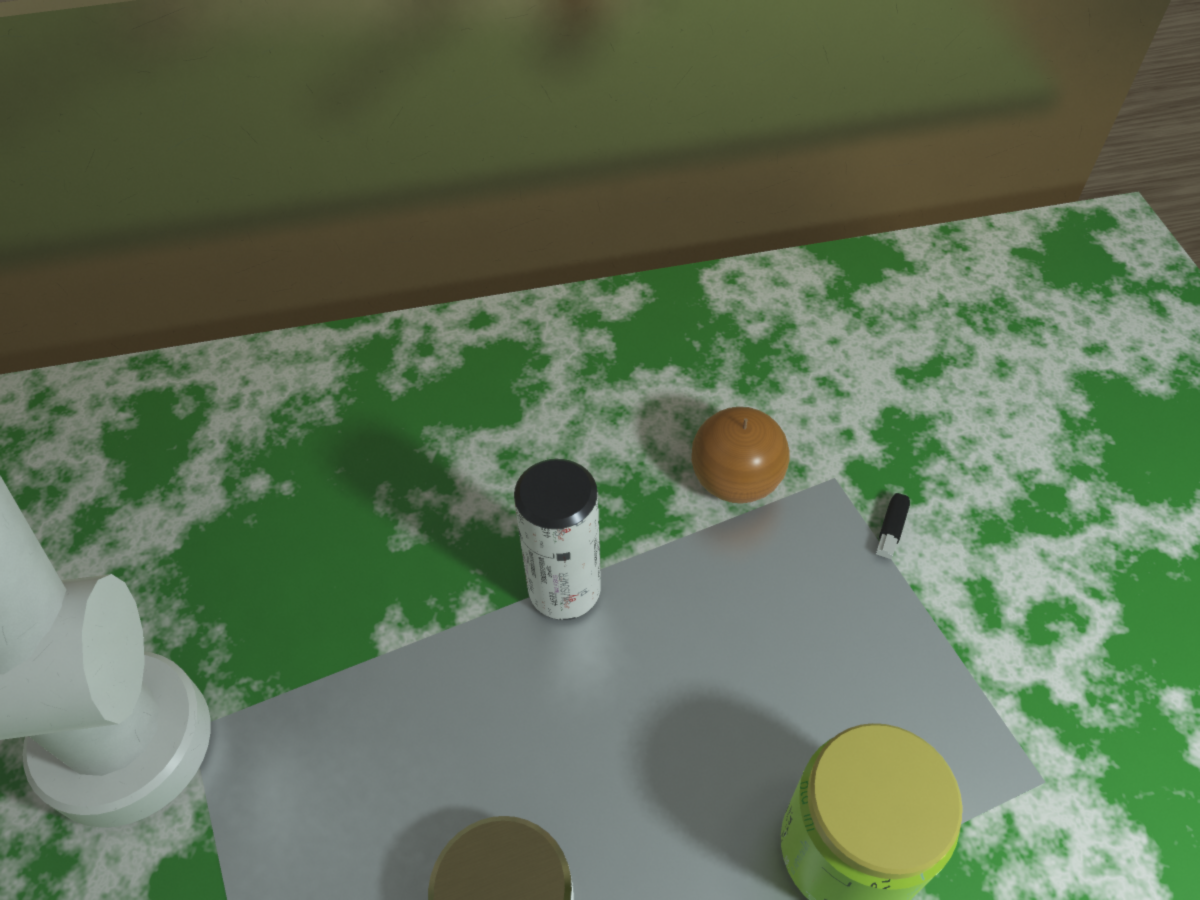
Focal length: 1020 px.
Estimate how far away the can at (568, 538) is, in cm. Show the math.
Actual size ~ 5.0 cm
Endpoints: (521, 541), (598, 537)
Size in the image = sqrt((598 - 521)**2 + (541 - 537)**2) = 77 px
Distance = focal length * actual size / size in the image = 1020 * 5.0 / 77 = 66.2 cm
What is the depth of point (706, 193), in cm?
99.9
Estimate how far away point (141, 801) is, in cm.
64.2
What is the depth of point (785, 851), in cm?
62.7
